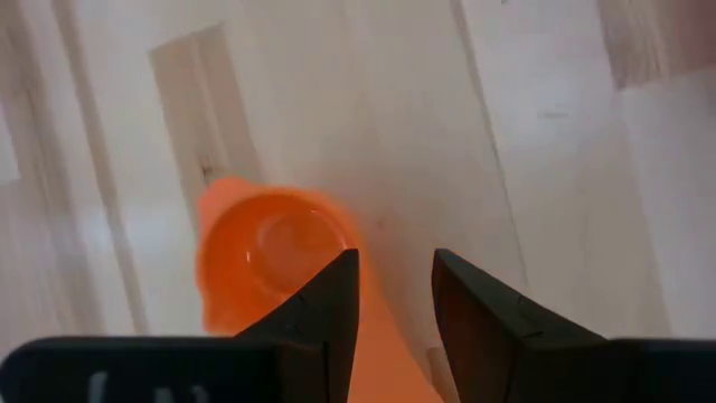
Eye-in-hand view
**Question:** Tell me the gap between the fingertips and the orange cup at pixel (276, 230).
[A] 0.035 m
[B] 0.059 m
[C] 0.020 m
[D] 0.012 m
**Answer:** B

